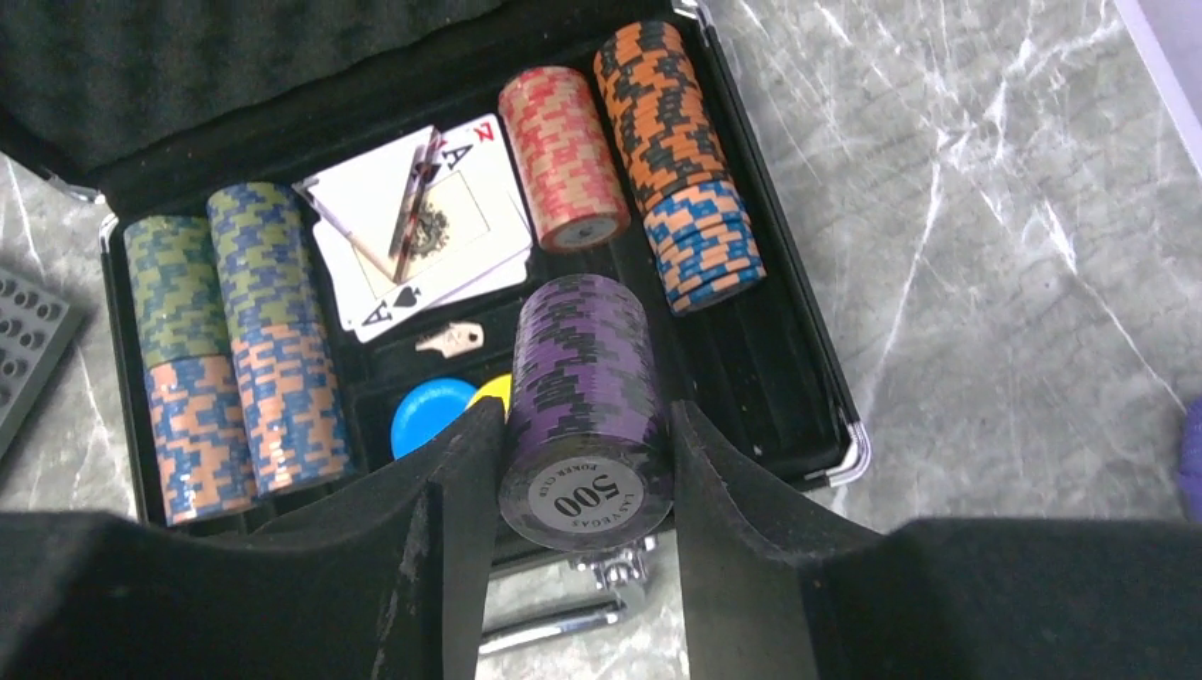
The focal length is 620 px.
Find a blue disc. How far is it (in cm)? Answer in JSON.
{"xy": [435, 403], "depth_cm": 27.1}
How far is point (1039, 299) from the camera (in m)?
0.252
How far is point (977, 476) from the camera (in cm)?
24.7
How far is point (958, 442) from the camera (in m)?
0.249
